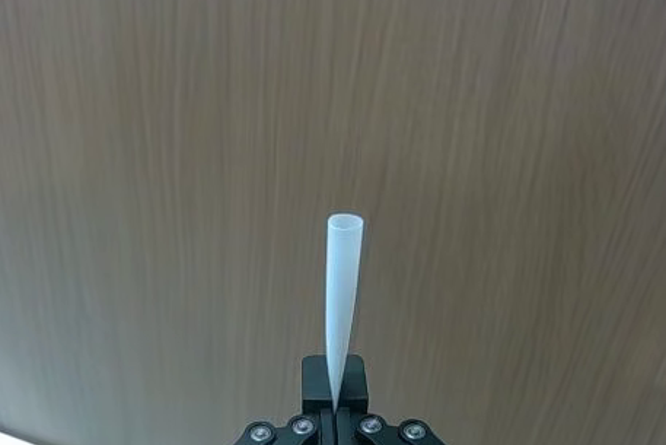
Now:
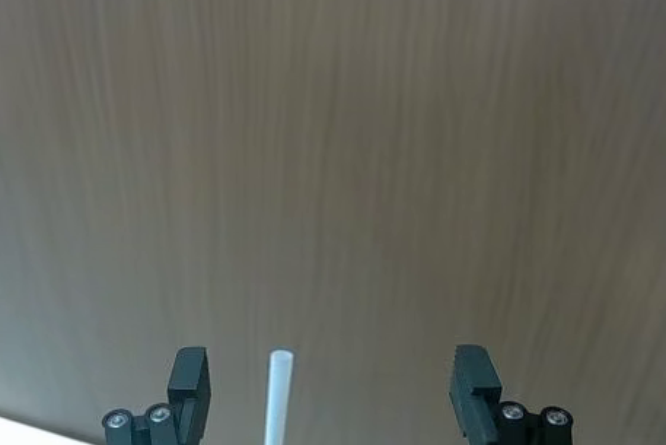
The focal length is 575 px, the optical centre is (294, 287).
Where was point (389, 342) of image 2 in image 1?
[415, 403]
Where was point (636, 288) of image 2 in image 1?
[641, 372]
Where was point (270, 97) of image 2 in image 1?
[322, 185]
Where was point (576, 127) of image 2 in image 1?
[594, 234]
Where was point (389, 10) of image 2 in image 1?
[435, 124]
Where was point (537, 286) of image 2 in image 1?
[552, 365]
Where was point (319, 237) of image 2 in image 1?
[358, 308]
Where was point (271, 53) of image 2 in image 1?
[327, 149]
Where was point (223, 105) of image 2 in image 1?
[279, 189]
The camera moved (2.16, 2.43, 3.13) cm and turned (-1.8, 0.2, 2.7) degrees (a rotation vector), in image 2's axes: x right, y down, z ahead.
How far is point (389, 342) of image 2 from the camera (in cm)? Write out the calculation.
Match in image 1: (415, 403)
Lens distortion: small
Corrected for the turn = (415, 403) rotated by (1.8, -0.2, -2.7) degrees = (417, 379)
Shift in y = 379 - 342 = 37 px
Pixels from centre = 379 - 287 = 92 px
Depth = (focal length * move down - pixels from centre * move ahead) / shift = (575 * 2.43 - 92 * 3.13) / 37 = (1397.25 - 287.96) / 37 = 1109.29 / 37 = 30.0 cm
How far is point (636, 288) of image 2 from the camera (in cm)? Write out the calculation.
Match in image 1: (641, 372)
Lens distortion: small
Corrected for the turn = (641, 372) rotated by (1.8, -0.2, -2.7) degrees = (640, 337)
Shift in y = 337 - 288 = 49 px
Pixels from centre = 337 - 287 = 50 px
Depth = (focal length * move down - pixels from centre * move ahead) / shift = (575 * 2.43 - 50 * 3.13) / 49 = (1397.25 - 156.5) / 49 = 1240.75 / 49 = 25.3 cm
